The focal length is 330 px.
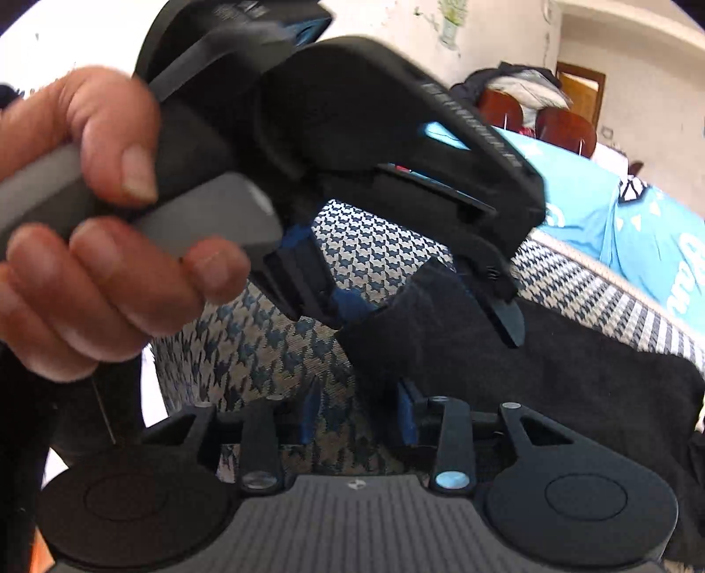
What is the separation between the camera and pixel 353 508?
4.8 cm

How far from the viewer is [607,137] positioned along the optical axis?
2.65m

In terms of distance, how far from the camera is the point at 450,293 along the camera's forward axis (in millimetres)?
232

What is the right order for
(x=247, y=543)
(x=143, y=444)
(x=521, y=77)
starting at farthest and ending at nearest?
1. (x=521, y=77)
2. (x=143, y=444)
3. (x=247, y=543)

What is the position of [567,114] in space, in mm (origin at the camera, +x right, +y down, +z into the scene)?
(1032, -929, 1142)

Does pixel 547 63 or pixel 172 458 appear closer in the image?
pixel 172 458

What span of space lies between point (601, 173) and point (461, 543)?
0.53 m

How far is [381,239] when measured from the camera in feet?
1.09

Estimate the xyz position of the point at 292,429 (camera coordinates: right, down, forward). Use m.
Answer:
(-0.017, 0.033, 0.084)

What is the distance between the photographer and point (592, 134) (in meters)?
1.11

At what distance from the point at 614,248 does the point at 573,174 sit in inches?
5.18

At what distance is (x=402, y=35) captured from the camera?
115.1 centimetres

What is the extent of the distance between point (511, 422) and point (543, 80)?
1.80m

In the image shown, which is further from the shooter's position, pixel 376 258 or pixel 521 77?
pixel 521 77

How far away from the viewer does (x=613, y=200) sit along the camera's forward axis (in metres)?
0.35

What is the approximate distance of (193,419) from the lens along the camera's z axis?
7.7 centimetres

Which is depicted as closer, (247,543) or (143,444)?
(247,543)

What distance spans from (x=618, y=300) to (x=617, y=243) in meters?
0.11

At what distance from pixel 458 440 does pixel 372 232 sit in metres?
0.30

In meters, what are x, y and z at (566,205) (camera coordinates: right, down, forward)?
(0.318, -0.151, 0.403)

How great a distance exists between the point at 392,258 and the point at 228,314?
163 mm

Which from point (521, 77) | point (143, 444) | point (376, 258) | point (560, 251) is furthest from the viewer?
point (521, 77)

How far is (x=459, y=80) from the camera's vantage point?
151.0cm
